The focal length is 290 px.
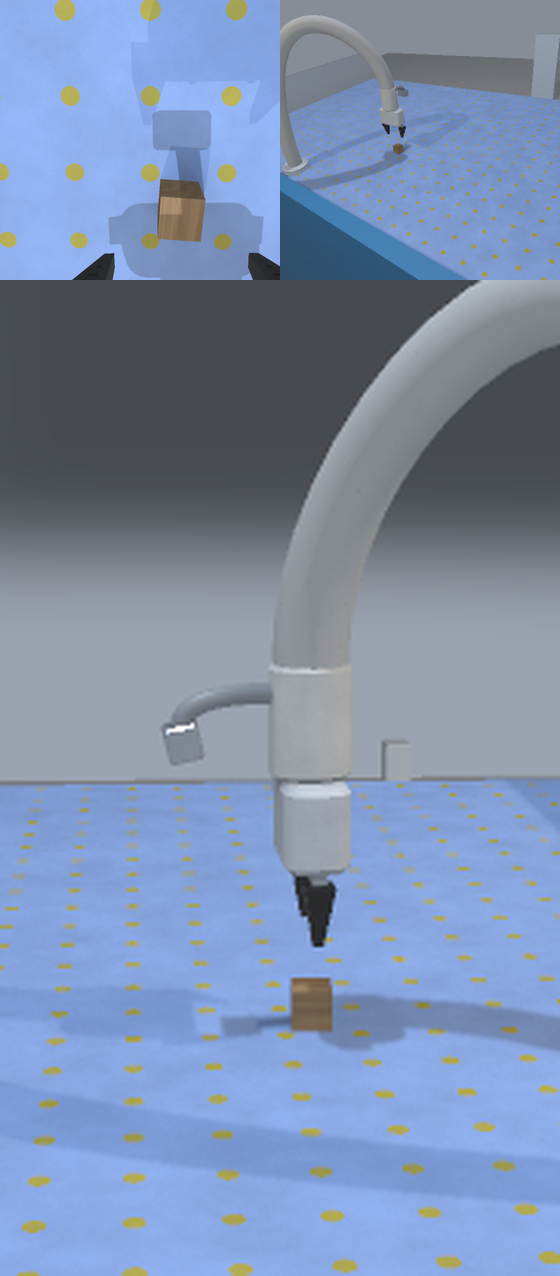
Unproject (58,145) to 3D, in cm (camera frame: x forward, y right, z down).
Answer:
(19.6, -5.4, 0.4)

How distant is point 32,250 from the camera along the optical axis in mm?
214

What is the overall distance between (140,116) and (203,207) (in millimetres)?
68

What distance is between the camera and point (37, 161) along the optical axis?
199mm

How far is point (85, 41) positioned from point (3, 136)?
0.271 ft

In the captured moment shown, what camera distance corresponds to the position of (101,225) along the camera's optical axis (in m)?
0.207

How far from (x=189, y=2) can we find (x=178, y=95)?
0.054m

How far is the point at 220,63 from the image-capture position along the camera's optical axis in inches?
7.01

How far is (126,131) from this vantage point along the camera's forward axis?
0.626ft

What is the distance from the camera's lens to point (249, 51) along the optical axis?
0.176 metres

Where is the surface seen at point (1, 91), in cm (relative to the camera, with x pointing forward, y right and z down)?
(19.0, -8.8, -3.1)

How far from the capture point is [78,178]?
0.200 meters

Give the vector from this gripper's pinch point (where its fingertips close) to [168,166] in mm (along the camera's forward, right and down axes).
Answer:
(62, 0, -37)

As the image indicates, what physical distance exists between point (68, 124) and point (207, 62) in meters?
0.097

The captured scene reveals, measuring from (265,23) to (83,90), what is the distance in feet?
0.386

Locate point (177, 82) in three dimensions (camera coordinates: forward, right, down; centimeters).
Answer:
(18.2, 2.4, -3.6)

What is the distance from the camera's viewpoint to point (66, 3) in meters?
0.176

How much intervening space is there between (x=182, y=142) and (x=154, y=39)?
66 millimetres

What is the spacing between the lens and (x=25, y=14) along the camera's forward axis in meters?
0.178
